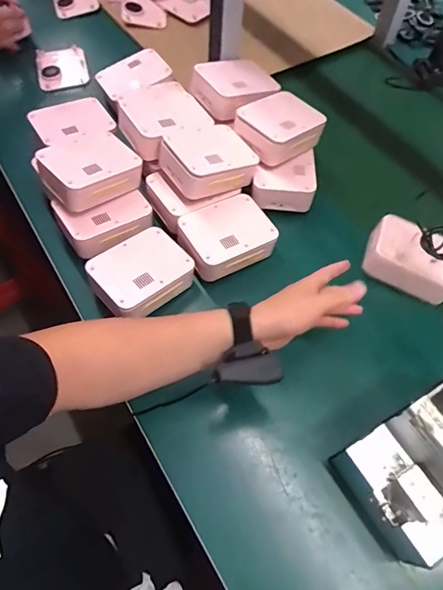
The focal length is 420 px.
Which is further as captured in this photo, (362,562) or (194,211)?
(194,211)

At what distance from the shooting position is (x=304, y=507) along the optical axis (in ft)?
1.573

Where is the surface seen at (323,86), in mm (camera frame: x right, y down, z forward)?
(230, -467, 935)

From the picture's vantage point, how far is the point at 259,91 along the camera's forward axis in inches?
26.59

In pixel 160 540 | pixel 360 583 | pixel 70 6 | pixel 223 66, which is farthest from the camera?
pixel 70 6

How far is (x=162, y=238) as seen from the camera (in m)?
0.609

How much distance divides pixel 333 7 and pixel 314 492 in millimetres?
1046

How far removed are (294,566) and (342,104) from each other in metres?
0.893

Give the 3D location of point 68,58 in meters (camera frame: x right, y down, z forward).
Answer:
(-0.314, -0.485, 0.857)

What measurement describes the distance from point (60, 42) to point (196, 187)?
0.664m

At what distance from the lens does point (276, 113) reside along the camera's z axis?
0.643 meters

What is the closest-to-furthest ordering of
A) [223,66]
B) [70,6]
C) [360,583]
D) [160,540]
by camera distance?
[360,583] → [160,540] → [223,66] → [70,6]

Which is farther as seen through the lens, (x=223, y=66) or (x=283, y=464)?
(x=223, y=66)

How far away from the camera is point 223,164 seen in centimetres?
60.1

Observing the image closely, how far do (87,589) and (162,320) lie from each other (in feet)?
1.213

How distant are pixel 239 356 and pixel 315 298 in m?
0.107

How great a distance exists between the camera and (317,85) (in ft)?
3.071

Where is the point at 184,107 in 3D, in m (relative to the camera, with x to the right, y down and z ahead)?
(-0.059, -0.301, 0.671)

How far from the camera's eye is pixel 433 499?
1.307 ft

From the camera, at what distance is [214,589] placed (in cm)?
53.5

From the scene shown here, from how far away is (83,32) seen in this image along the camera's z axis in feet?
3.198

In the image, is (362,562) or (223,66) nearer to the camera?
(362,562)

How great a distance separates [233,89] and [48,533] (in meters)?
0.705
